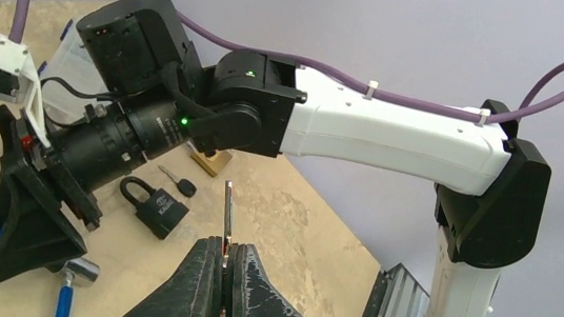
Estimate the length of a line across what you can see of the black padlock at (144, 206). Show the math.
Real size ≈ 4.6 cm
Edges: (136, 216), (161, 189)
Apparent size = √((161 − 136)² + (216 − 189)²) = 37 px
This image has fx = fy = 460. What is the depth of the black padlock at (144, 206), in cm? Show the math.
Distance = focal length × real size ÷ apparent size = 460 × 4.6 ÷ 37 = 57.2 cm
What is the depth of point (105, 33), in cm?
30.6
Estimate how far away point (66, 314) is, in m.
0.41
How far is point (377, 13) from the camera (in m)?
0.78
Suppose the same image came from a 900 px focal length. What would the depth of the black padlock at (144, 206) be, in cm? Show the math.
Distance = focal length × real size ÷ apparent size = 900 × 4.6 ÷ 37 = 111.9 cm
